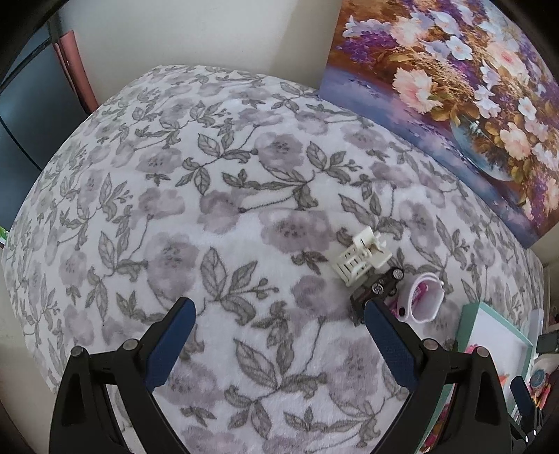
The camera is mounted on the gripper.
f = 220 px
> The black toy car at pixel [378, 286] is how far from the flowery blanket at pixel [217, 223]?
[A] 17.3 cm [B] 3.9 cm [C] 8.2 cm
[A] 17.3 cm
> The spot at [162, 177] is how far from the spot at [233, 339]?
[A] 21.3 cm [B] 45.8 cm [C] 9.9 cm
[A] 21.3 cm
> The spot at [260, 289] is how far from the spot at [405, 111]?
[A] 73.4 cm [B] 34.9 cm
[B] 34.9 cm
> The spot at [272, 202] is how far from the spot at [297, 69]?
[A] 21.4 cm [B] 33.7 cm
[B] 33.7 cm
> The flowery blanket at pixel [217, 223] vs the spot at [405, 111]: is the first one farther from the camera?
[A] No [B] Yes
[A] No
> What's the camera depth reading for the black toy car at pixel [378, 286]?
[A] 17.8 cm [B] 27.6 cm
[A] 17.8 cm
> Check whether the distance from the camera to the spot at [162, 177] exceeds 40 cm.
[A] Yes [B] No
[B] No
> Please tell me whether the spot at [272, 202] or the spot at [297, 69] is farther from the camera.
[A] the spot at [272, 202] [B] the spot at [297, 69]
[B] the spot at [297, 69]
